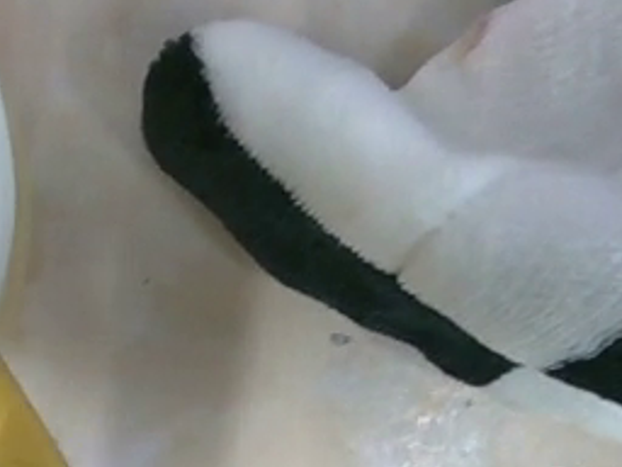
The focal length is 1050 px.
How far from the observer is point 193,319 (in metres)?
0.217

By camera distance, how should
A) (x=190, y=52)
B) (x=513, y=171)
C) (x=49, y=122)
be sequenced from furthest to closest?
(x=49, y=122)
(x=190, y=52)
(x=513, y=171)

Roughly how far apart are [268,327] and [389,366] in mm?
28

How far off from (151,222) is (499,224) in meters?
0.088

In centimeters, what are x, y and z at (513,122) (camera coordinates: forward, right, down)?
(17.1, 3.2, -1.7)

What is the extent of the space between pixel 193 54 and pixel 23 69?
0.051 m

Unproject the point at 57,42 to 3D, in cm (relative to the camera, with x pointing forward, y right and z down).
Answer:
(21.1, -5.1, -3.7)

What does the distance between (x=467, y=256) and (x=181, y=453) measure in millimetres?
91

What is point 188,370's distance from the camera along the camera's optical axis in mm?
217

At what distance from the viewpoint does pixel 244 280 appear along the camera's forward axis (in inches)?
8.64

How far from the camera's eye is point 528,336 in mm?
159

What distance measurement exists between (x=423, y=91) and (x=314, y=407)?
0.073 metres

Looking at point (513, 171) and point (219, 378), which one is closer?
point (513, 171)

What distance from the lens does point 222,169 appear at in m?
0.180

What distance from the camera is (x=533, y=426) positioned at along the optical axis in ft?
0.767

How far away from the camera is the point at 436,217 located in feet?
0.507

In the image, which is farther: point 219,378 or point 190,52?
point 219,378

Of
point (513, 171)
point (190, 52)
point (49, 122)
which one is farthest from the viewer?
point (49, 122)

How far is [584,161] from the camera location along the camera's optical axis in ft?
0.527

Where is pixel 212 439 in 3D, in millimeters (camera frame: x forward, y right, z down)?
(218, -21, 43)

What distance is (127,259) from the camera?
21.4cm

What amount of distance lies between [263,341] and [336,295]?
2.8 centimetres
